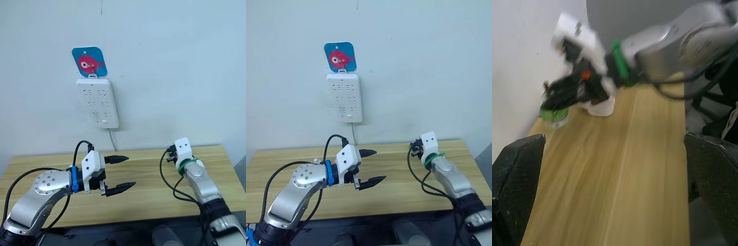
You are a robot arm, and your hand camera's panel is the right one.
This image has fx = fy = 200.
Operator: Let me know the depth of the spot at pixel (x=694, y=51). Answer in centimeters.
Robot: 24.9 cm.
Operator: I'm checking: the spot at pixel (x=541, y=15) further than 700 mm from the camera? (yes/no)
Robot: No.
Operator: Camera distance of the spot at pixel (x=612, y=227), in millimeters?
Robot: 258 mm.
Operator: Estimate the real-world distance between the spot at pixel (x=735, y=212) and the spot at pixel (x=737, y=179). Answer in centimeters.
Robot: 1.1 cm.
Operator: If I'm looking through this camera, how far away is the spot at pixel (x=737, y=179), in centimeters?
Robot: 6.9 cm.
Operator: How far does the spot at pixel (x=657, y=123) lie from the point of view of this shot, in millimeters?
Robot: 385 mm.
